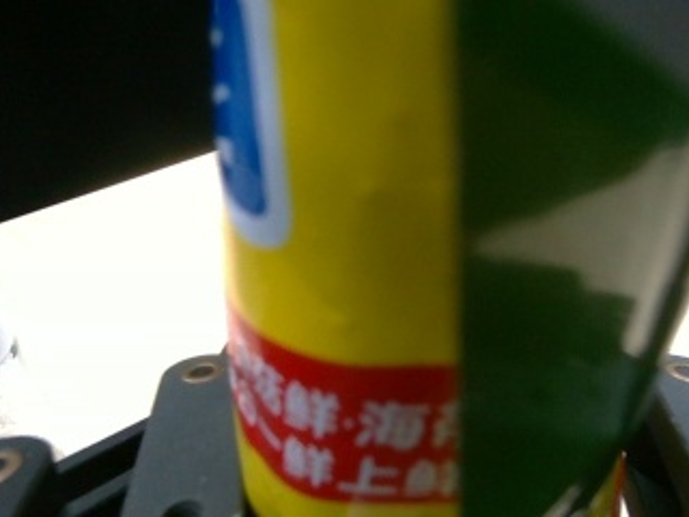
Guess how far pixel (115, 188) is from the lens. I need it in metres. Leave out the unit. 0.498
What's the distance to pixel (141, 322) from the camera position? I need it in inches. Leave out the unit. 10.5
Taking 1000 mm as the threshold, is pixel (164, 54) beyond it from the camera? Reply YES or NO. NO
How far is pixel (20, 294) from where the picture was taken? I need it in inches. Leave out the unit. 12.6
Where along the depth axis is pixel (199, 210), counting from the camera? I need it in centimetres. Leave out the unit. 41.2
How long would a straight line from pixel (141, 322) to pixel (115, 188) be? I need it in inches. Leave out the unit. 11.2
